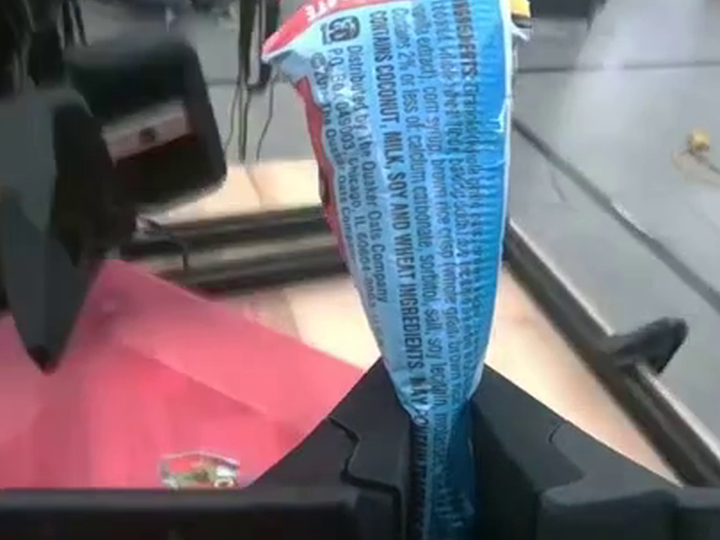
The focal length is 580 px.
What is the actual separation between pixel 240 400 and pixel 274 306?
0.087 m

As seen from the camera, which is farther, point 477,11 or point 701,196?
point 701,196

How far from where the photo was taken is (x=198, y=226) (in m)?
0.465

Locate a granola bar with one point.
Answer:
(411, 178)

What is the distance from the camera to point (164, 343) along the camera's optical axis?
0.386 metres

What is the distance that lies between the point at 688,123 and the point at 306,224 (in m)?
3.300

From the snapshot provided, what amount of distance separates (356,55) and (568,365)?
384 millimetres

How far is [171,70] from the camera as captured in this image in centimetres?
18.7

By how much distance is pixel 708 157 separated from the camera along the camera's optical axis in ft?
9.266

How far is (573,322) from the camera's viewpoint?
42.9 centimetres

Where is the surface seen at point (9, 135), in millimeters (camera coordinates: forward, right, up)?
(153, -92, 35)

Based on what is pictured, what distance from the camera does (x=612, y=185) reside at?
8.396 ft

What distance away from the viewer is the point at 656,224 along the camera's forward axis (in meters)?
2.360

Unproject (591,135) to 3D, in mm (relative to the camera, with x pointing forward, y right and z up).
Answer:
(2907, 1173, 681)

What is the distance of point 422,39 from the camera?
0.257 feet

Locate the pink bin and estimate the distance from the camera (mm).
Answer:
[66, 411], 344 mm

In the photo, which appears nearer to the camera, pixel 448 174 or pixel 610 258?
pixel 448 174

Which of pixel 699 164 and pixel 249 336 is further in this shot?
pixel 699 164

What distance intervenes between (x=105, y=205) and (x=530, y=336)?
13.32 inches
